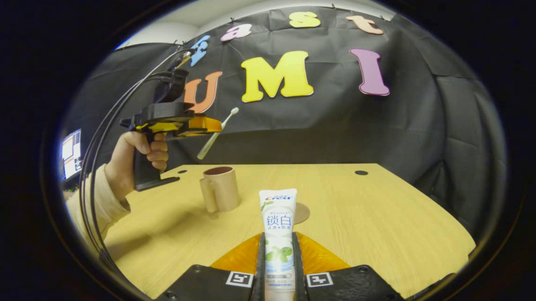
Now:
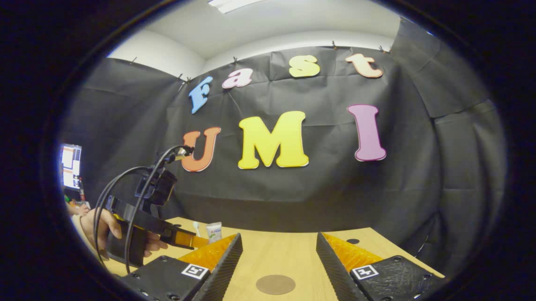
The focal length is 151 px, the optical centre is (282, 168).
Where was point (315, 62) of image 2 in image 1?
[315, 17]
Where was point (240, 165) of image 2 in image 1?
[244, 99]
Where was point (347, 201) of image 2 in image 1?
[354, 131]
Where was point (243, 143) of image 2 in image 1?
[246, 80]
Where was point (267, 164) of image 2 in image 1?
[271, 94]
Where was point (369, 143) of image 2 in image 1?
[372, 80]
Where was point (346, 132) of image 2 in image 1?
[349, 69]
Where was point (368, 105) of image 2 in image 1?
[370, 51]
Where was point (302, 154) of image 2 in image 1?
[306, 84]
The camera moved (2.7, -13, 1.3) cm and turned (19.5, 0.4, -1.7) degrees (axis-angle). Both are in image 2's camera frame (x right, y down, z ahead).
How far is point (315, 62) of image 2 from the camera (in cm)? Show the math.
Match in image 1: (315, 17)
Lens distortion: too large to triangulate
Estimated depth ≈ 76.0 cm
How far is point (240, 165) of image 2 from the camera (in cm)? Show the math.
Match in image 1: (244, 99)
Lens distortion: too large to triangulate
Estimated depth ≈ 71.9 cm
